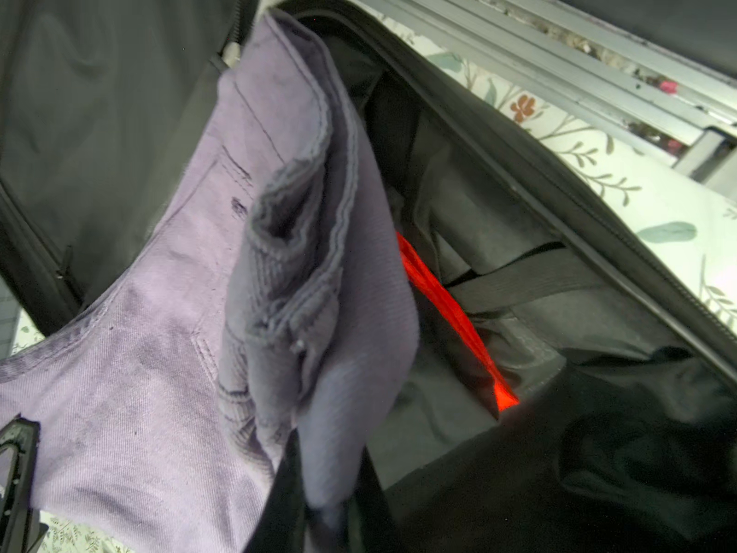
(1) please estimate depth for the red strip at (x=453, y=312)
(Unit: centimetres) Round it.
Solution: 22 cm.
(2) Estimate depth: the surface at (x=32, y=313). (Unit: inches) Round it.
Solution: 10 in.
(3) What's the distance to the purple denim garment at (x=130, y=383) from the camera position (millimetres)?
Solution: 183 mm.
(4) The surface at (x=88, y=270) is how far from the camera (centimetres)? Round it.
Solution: 27 cm.
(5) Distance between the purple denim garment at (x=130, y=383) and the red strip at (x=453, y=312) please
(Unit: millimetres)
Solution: 215 mm.
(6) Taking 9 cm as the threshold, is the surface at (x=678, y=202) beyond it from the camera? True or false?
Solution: True.
